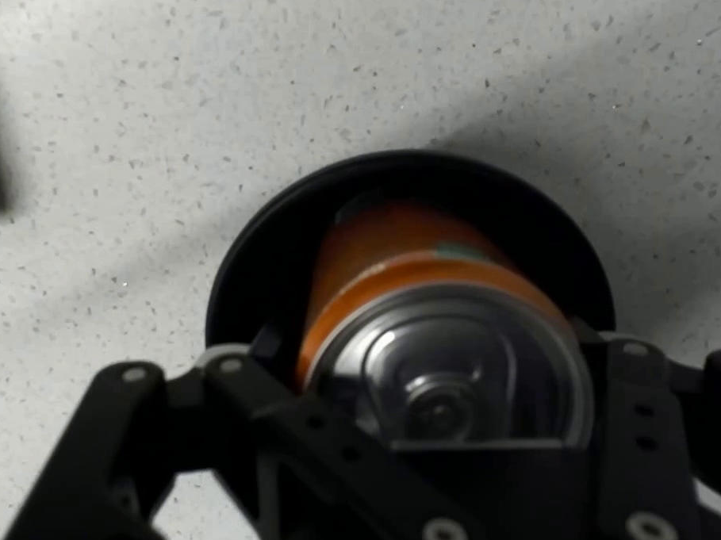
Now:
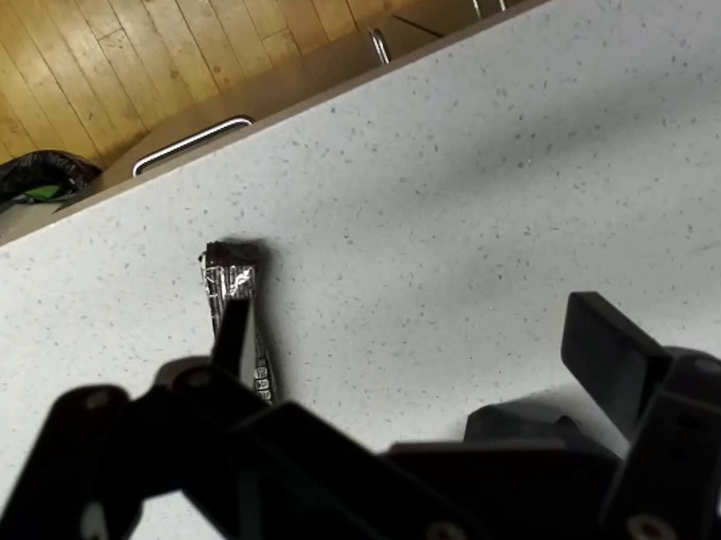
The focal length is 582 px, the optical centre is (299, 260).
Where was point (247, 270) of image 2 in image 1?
out of view
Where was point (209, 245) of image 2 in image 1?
out of view
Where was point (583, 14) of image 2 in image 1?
out of view
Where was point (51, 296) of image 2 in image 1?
out of view
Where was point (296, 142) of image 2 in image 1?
out of view
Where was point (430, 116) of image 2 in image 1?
out of view
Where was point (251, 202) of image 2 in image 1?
out of view
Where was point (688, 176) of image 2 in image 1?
out of view
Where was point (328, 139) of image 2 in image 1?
out of view
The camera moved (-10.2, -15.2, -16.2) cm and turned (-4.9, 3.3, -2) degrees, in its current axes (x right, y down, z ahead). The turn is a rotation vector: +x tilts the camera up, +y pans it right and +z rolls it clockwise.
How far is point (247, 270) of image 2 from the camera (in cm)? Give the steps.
Match in image 1: out of view, so can't triangulate
Estimated depth ~ 32.3 cm
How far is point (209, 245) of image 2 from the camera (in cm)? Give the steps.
Match in image 1: out of view, so can't triangulate
Estimated depth ~ 33.4 cm
